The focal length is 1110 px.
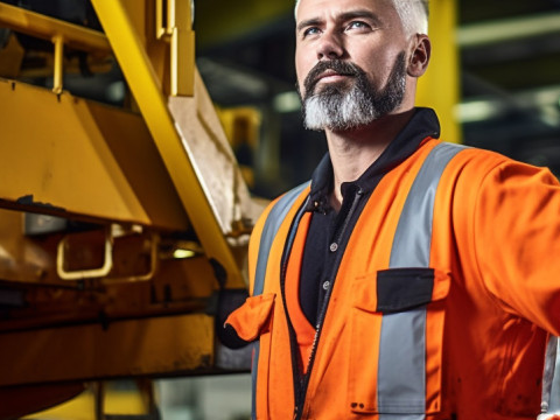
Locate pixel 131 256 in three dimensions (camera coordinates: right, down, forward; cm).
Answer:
(-62, 19, 471)

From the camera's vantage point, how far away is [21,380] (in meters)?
4.98

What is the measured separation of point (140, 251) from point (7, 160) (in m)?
1.11

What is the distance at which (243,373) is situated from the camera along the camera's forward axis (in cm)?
466

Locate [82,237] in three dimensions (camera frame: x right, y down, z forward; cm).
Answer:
(-81, 11, 466)

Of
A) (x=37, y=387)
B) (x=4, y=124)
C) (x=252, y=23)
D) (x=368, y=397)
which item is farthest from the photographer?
(x=252, y=23)

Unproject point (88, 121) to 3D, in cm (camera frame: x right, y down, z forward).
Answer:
(-68, -31, 398)

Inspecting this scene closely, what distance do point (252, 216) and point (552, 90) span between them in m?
11.8

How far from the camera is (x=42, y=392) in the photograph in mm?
5166

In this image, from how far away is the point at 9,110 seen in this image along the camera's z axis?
3.74 metres

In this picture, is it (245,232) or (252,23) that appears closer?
(245,232)

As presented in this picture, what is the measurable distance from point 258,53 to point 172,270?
11.0 m

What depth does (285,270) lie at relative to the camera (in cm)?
220

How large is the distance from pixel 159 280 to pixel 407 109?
2.59m

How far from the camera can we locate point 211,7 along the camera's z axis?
40.0 feet

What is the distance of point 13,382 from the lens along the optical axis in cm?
500

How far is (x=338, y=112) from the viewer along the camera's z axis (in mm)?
2145

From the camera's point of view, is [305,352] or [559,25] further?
[559,25]

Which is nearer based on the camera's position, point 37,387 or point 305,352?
point 305,352

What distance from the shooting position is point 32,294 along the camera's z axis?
4768 mm

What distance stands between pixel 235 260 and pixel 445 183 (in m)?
2.33

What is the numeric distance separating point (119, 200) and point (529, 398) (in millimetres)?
2331

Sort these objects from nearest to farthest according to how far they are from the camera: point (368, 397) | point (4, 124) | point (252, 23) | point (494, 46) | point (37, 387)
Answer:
point (368, 397)
point (4, 124)
point (37, 387)
point (252, 23)
point (494, 46)
